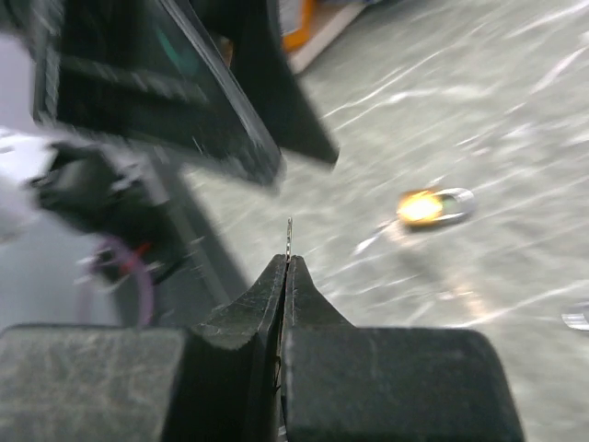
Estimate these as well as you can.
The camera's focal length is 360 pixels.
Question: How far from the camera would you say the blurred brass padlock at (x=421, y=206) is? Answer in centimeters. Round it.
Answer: 32 centimeters.

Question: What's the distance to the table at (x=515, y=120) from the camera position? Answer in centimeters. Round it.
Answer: 33 centimeters.

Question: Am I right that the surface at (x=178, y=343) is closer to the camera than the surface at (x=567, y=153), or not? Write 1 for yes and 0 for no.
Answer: 1

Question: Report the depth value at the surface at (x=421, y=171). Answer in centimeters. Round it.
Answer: 35 centimeters.

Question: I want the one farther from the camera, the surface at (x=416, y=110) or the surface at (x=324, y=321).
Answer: The surface at (x=416, y=110).

